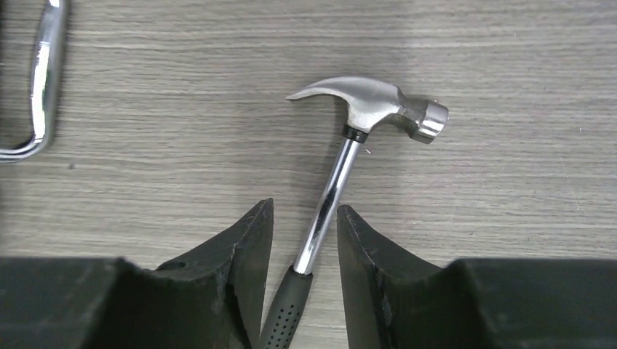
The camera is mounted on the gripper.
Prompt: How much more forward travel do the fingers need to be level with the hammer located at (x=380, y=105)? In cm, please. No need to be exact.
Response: Approx. 4 cm.

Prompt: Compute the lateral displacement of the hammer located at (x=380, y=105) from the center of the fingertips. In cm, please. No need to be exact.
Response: 4 cm to the right.

